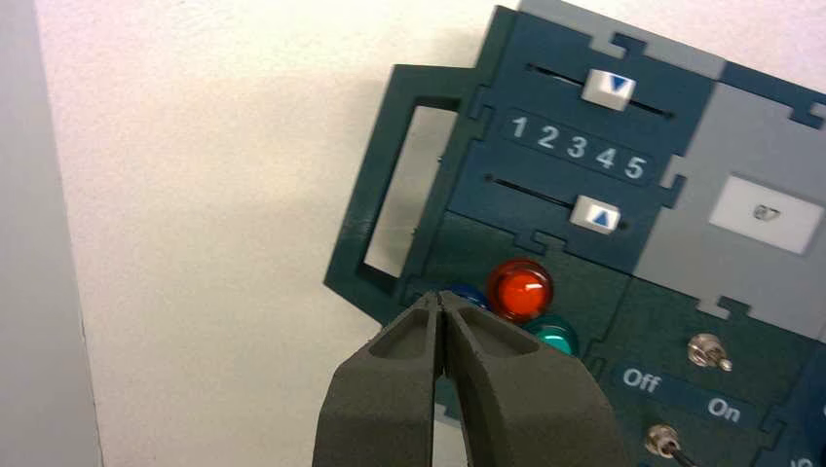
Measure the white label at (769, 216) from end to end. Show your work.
Real span ≈ 4.8 cm
Opposite edges: (719, 198), (814, 232)
Span in pixels = √((814 − 719)² + (232 − 198)²) = 101 px
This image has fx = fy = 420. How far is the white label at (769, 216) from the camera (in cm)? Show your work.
Depth = focal length × real span ÷ span in pixels = 420 × 4.8 ÷ 101 = 20.0 cm
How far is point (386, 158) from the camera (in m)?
0.216
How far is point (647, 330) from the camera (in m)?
0.212
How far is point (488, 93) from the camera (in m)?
0.204
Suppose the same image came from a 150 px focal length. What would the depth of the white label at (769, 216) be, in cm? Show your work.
Depth = focal length × real span ÷ span in pixels = 150 × 4.8 ÷ 101 = 7.1 cm
